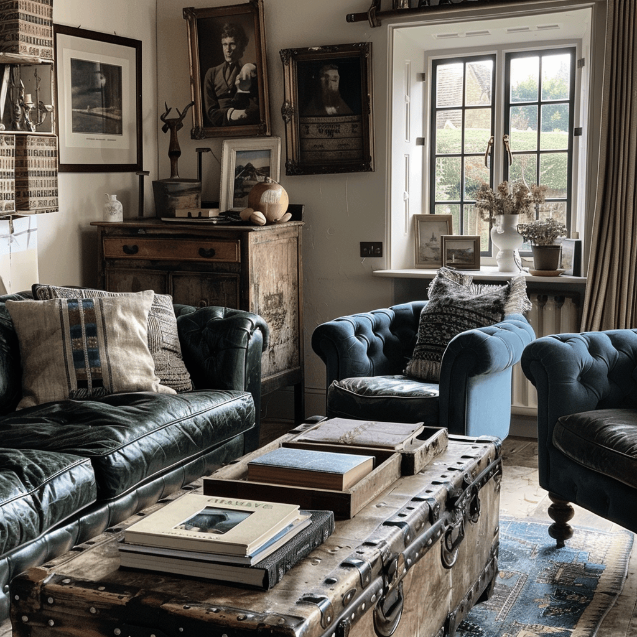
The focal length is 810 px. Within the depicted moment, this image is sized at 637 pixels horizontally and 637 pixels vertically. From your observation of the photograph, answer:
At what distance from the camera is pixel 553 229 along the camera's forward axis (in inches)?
163

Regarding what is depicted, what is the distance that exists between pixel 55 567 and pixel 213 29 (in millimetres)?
3789

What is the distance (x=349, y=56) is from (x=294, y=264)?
116cm

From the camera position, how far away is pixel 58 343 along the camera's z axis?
2.94m

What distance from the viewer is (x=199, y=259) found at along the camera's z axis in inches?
163

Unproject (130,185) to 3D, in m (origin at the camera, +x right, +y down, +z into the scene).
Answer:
(-1.10, -0.78, 4.74)

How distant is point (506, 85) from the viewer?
178 inches

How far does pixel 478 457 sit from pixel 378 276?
235 cm

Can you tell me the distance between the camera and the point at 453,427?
3080 millimetres

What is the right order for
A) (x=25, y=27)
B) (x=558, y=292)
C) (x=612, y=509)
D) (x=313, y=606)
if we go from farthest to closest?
(x=558, y=292) > (x=25, y=27) > (x=612, y=509) > (x=313, y=606)

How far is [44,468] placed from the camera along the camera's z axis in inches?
88.7

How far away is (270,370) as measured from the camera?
4.24 metres

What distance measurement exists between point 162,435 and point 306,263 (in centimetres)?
213

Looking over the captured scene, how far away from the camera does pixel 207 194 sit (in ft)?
16.0

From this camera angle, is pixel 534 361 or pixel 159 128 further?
pixel 159 128

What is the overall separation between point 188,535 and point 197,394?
164 cm

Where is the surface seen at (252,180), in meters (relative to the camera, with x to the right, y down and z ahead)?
(-0.38, -0.80, 4.66)

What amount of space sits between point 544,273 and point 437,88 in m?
1.33

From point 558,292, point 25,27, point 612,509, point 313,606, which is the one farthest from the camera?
point 558,292

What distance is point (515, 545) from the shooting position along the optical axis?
2867 millimetres

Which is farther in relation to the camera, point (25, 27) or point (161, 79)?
point (161, 79)

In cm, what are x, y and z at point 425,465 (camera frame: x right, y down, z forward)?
(28, 39, 212)

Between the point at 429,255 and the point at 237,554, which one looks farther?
the point at 429,255
